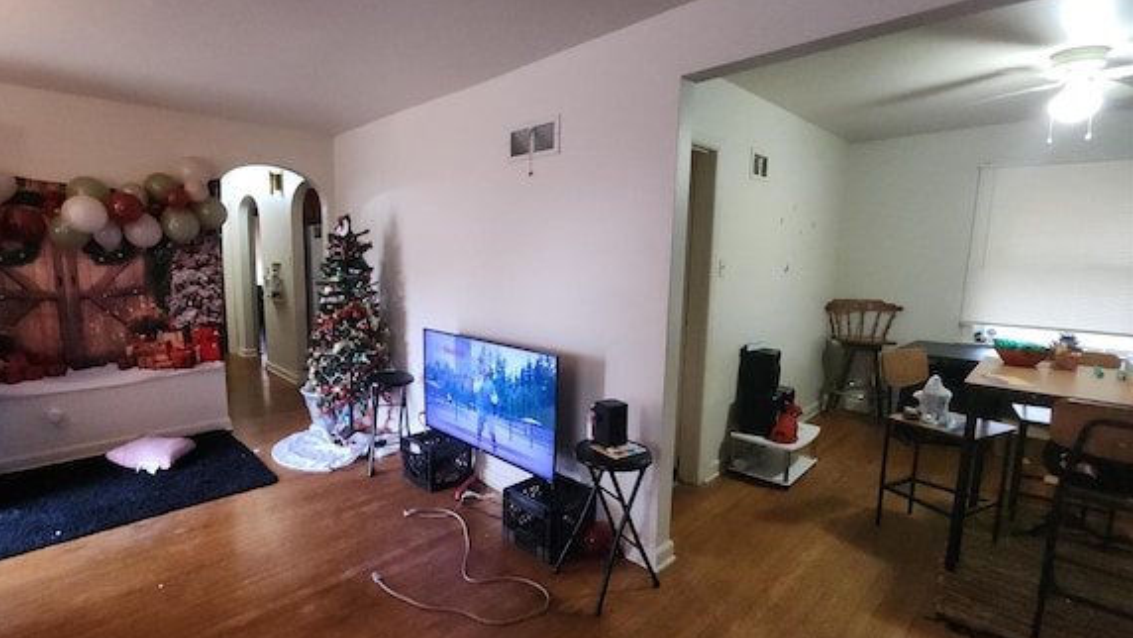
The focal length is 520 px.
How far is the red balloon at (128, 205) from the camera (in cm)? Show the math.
Endpoints: (106, 208), (146, 208)
Physical span ≈ 28.3 cm
Apparent span = 146 − 106 = 40 px
Distance = focal length × physical span / apparent span = 520 × 28.3 / 40 = 367.9 cm
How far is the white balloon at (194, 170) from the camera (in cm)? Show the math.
Endpoints: (176, 166), (217, 171)
Physical span ≈ 31.8 cm
Apparent span = √((217 − 176)² + (171 − 166)²) = 41 px
Distance = focal length × physical span / apparent span = 520 × 31.8 / 41 = 403.3 cm
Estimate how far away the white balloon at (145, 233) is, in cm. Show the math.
Endpoints: (128, 242), (160, 223)
Physical span ≈ 27.5 cm
Apparent span = √((160 − 128)² + (242 − 223)²) = 37 px
Distance = focal length × physical span / apparent span = 520 × 27.5 / 37 = 386.5 cm
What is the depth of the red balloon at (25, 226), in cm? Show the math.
Endpoints: (4, 224), (47, 224)
Physical span ≈ 28.6 cm
Apparent span = 47 − 4 = 43 px
Distance = focal length × physical span / apparent span = 520 × 28.6 / 43 = 345.9 cm
